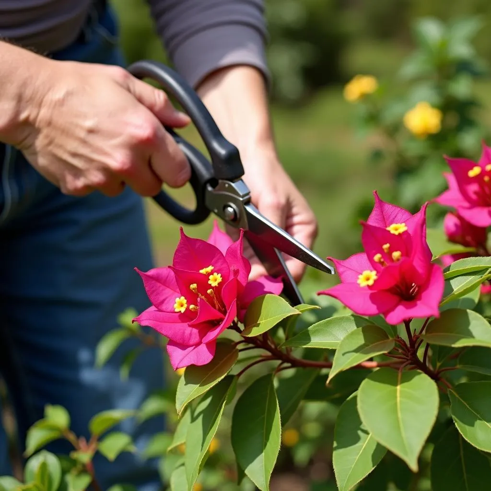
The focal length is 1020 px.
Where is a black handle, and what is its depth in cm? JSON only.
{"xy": [197, 116], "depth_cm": 71.7}
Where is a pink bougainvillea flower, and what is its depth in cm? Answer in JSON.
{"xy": [201, 295], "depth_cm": 62.9}
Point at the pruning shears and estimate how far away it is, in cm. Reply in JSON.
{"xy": [224, 185], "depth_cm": 72.5}
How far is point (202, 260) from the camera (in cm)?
62.9
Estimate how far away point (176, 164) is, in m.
0.732
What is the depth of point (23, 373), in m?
1.001
